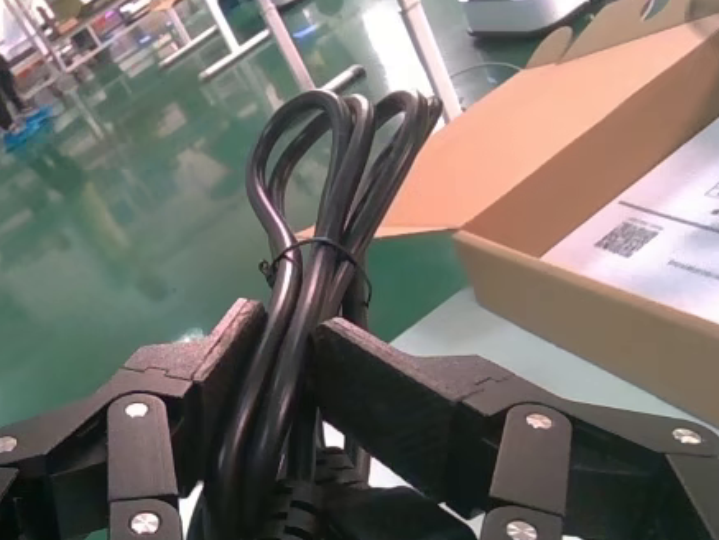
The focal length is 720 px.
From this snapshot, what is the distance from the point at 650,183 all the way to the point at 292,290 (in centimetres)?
36.7

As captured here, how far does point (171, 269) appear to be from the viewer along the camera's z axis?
2.57 meters

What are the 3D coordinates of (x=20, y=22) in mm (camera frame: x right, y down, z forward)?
(-2482, -1837, 4997)

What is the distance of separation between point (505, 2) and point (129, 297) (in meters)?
1.63

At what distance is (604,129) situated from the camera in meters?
0.47

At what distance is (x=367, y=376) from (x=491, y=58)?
8.605 ft

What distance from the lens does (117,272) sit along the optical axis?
269.7 cm

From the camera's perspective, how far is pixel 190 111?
12.645 feet

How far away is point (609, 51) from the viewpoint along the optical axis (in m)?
0.56

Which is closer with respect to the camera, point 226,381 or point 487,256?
point 226,381

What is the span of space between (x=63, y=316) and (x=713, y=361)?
2.65 meters

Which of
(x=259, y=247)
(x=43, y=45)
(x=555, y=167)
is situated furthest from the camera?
(x=43, y=45)

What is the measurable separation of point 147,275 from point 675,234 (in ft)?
7.80

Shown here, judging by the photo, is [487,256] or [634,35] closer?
[487,256]

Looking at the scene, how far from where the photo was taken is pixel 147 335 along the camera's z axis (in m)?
2.28

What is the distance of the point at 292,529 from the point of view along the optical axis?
0.12m

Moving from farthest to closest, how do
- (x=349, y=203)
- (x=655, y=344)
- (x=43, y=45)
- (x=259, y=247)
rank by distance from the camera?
1. (x=43, y=45)
2. (x=259, y=247)
3. (x=655, y=344)
4. (x=349, y=203)

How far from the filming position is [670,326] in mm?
306

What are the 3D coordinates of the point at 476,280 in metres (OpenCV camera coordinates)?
(0.064, 0.007, 0.424)

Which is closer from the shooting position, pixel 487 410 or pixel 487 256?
pixel 487 410

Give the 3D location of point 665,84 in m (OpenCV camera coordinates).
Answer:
(0.178, -0.110, 0.473)

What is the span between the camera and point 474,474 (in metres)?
0.12

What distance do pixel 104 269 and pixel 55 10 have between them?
3185mm
